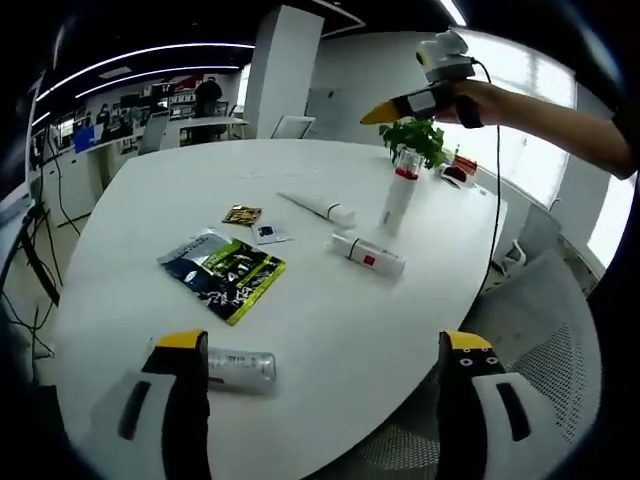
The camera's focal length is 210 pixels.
| closer to viewer the plant located at (418, 142) vs the gold sachet located at (241, 215) | The gold sachet. |
| measured depth of the small silvery bottle located at (240, 368) | 14 cm. |
| camera range to the green-and-black packet located at (222, 273) | 25 cm. |
| the plant located at (418, 142) → the green-and-black packet located at (222, 273) length | 103 cm. |
| the gold sachet located at (241, 215) to the white table located at (180, 190) dist | 22 cm. |
| camera depth of the white tube located at (318, 209) | 42 cm. |
| the white table located at (180, 190) depth (from camera) | 42 cm. |
| the spot at pixel (266, 262) distance to camera | 28 cm. |
